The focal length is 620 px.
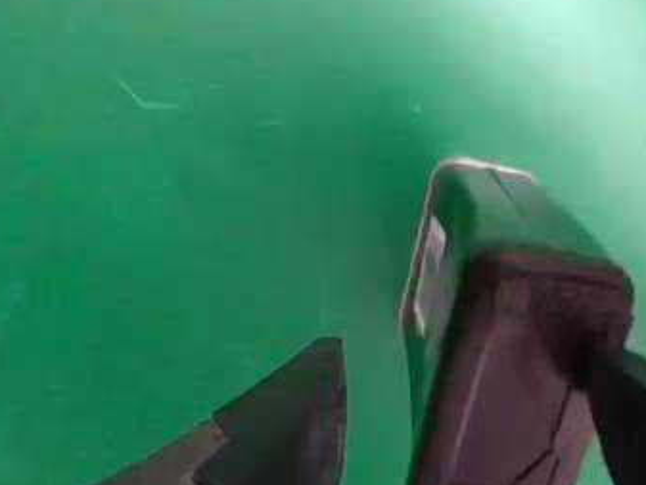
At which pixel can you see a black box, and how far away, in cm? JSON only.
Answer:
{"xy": [495, 361], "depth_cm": 10.1}

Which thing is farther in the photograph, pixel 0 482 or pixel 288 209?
pixel 0 482

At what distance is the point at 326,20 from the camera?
171 mm

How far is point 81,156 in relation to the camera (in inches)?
7.51

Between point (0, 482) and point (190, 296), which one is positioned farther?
point (0, 482)

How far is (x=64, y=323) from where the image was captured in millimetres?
208

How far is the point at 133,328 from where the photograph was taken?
20.7cm

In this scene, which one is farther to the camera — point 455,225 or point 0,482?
point 0,482

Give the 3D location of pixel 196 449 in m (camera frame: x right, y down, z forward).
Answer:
(-0.013, 0.022, 0.069)

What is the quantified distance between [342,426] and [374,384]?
4.22 inches

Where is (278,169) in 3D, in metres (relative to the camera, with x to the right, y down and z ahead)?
(-0.012, -0.021, 0.185)

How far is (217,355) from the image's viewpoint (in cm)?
20.7

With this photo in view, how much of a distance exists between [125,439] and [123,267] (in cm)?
6.3

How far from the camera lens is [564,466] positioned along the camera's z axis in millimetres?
106

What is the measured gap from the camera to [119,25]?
0.584 ft

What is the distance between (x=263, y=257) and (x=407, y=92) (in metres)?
0.066

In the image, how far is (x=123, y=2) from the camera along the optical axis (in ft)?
0.578

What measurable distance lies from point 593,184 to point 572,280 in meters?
0.091
